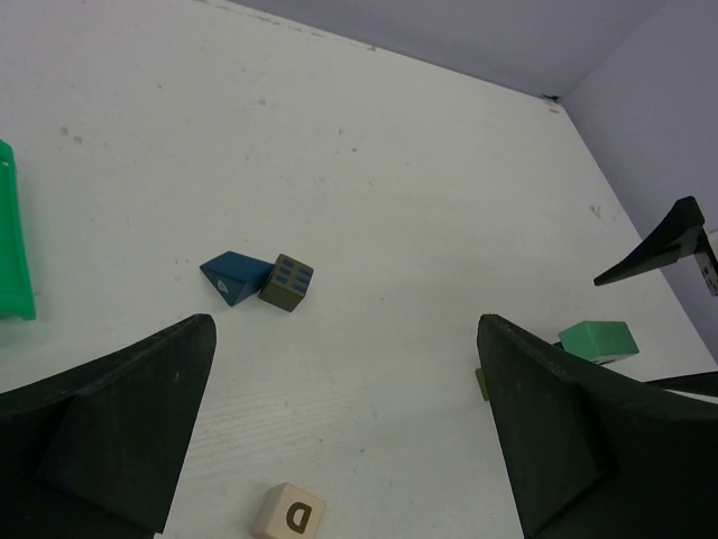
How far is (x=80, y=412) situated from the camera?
0.081 meters

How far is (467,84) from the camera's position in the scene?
2.309ft

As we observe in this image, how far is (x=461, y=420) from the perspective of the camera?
38.6 centimetres

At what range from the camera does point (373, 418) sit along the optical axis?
34.2 centimetres

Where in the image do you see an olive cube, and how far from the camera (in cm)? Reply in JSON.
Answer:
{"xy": [288, 282], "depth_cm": 32.9}

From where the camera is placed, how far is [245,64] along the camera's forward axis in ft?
1.544

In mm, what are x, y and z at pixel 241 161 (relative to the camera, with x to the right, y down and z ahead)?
(-115, -103, 403)

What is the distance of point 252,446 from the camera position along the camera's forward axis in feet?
0.953

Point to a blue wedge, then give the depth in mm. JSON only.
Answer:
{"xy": [233, 277], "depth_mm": 308}

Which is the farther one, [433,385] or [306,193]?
[306,193]

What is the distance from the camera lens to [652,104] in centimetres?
73.8

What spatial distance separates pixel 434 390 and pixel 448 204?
0.761ft

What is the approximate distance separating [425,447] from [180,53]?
43.8 cm

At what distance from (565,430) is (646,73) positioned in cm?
88.1

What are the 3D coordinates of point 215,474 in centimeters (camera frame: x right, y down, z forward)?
(-9.4, 12.6, 27.2)

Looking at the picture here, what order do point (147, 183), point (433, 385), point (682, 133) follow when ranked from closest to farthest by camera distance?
point (147, 183)
point (433, 385)
point (682, 133)

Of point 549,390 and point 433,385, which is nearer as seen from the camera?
point 549,390

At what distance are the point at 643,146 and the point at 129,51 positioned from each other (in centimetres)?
78.3

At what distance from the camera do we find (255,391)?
309mm
